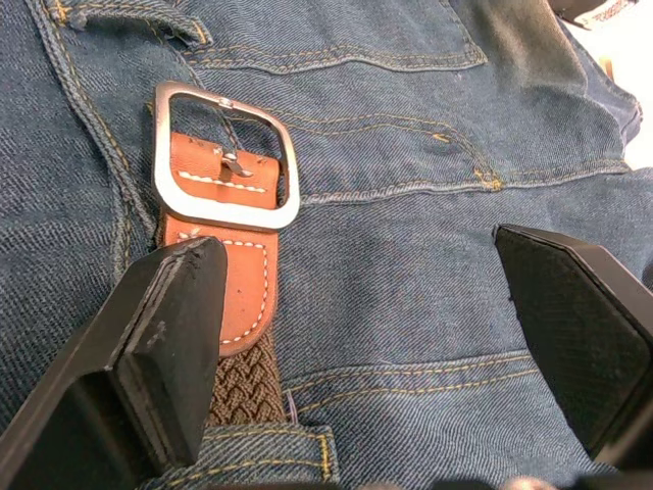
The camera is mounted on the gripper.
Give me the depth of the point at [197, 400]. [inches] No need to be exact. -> approximately 3 in
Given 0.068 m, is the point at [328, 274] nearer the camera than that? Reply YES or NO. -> NO
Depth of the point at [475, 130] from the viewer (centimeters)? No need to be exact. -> approximately 20 cm
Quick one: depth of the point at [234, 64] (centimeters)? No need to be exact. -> approximately 15 cm
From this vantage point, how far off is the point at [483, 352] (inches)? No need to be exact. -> approximately 6 in
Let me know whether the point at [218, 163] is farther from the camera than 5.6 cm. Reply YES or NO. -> YES
